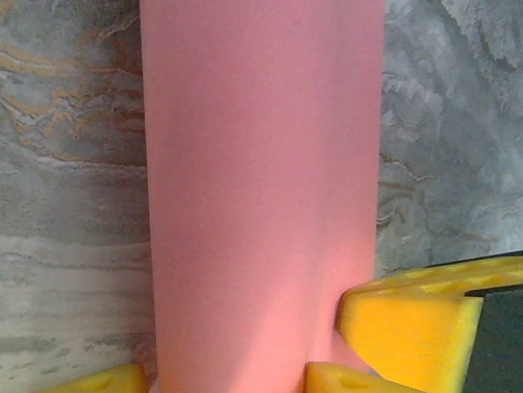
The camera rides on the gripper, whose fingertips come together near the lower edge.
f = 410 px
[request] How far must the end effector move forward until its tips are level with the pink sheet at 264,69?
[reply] 14mm
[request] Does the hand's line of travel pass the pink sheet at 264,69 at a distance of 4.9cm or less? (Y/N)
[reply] N
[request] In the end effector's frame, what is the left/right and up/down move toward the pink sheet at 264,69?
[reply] 7mm to the right, 66mm up
